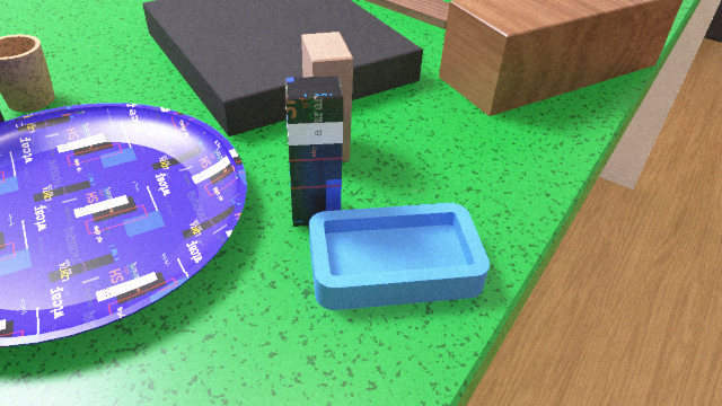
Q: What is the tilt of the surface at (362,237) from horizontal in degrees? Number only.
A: 1
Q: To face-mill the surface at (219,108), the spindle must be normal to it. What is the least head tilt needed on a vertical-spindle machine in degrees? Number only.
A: 89
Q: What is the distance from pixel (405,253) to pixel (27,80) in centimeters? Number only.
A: 23.7
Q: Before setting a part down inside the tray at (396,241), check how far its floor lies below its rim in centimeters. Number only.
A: 0.8
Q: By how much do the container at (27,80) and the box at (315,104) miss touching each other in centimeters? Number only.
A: 17.0
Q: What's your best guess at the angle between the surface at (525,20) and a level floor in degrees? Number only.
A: 0
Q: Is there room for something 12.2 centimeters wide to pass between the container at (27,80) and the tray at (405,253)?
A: yes
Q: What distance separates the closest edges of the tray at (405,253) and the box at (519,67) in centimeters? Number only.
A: 10.4
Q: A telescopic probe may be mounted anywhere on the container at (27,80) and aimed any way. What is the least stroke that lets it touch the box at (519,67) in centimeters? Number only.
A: 23.9
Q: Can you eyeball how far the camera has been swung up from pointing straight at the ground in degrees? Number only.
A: 49
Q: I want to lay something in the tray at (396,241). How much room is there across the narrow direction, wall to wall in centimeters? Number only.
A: 3.3
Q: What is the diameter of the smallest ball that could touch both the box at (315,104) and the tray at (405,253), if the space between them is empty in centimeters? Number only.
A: 0.5
